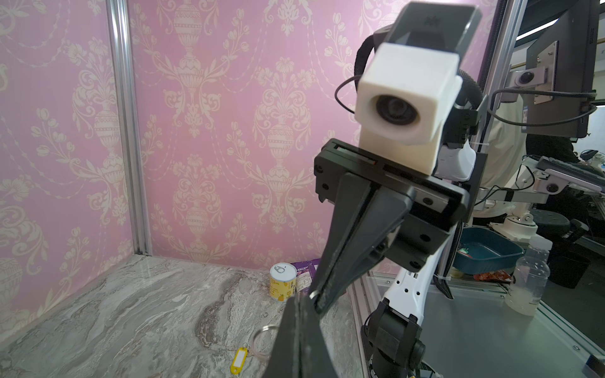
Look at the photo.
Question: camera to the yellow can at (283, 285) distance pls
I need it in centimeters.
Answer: 56.5

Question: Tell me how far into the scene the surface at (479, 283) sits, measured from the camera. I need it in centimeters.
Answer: 69.5

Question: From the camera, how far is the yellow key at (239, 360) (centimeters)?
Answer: 42.2

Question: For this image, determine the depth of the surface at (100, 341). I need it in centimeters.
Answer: 44.0

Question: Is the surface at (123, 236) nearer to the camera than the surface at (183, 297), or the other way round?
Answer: surface at (183, 297)

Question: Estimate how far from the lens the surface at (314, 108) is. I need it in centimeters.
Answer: 61.9

